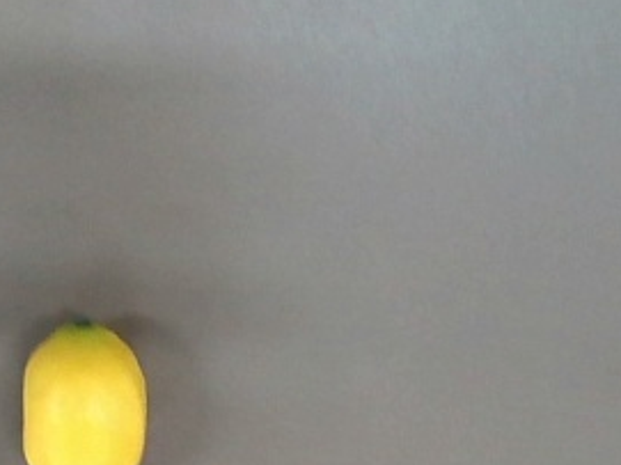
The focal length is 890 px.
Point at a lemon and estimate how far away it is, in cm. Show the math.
Position in the image: (83, 397)
Edge pixels: (24, 410), (145, 410)
Span in pixels = 145 - 24 = 121 px
Physical span ≈ 5.9 cm
Distance from the camera = focal length * physical span / span in pixels = 890 * 5.9 / 121 = 43.4 cm
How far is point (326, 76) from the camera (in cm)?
42.4
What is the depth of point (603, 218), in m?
0.446
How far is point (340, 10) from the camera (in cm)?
41.5
